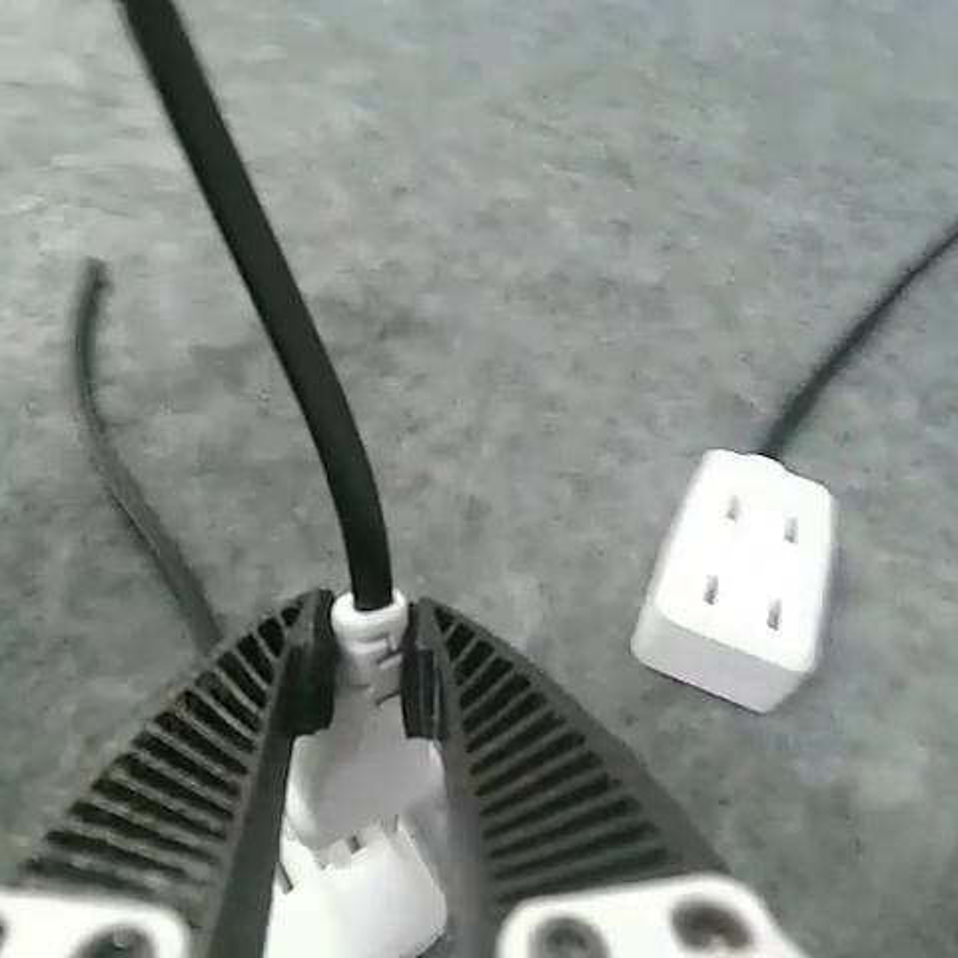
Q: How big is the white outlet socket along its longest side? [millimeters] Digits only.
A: 50
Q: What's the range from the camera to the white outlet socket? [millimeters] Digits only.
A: 170
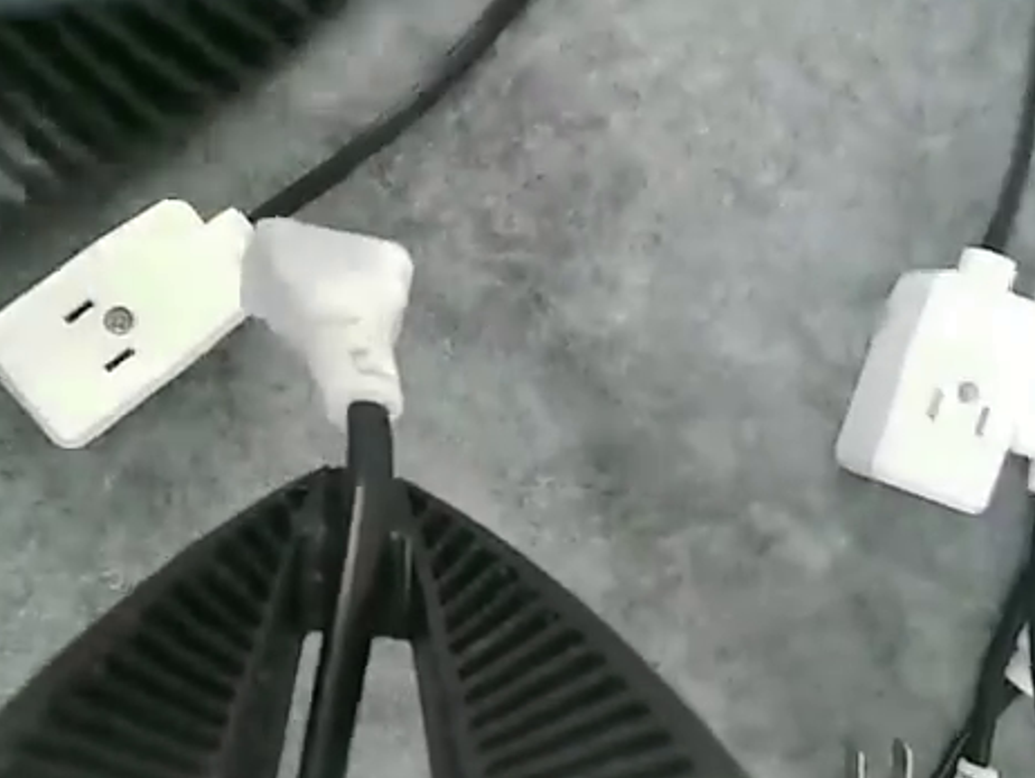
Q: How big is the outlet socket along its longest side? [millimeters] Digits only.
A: 56
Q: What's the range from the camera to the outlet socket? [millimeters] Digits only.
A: 195
